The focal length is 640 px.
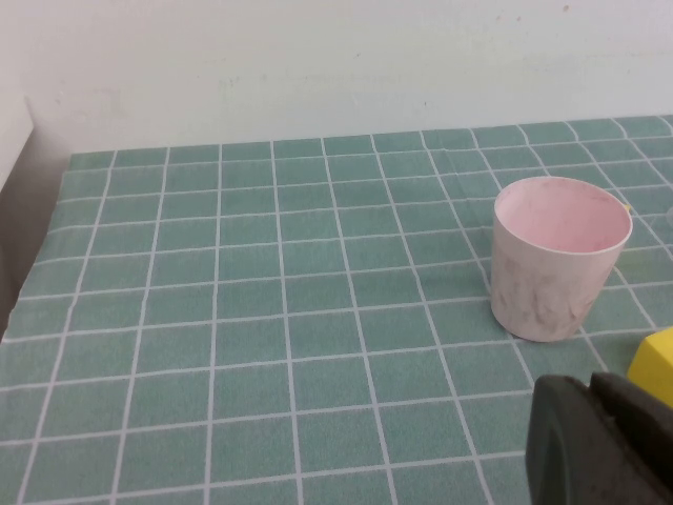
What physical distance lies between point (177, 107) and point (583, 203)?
1.236 feet

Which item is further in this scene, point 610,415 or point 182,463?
point 182,463

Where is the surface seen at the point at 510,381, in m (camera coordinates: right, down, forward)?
(0.106, 0.075, 0.397)

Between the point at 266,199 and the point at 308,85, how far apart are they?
0.13 meters

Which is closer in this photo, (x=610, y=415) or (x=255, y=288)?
(x=610, y=415)

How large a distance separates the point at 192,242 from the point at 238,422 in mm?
180

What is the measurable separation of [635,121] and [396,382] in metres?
0.44

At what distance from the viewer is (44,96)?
1.906 feet

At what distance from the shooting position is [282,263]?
48.6 centimetres

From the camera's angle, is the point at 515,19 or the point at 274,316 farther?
the point at 515,19

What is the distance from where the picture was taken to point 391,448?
36.0 centimetres

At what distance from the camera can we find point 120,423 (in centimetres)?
37.2

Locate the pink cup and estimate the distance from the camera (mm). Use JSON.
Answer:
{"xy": [557, 258], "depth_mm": 369}

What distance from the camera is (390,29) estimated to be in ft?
1.91

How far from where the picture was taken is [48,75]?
1.868ft

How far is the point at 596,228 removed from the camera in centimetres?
40.9

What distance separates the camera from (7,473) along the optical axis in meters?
0.35

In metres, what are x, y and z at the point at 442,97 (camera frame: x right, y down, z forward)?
(0.102, -0.160, 0.631)
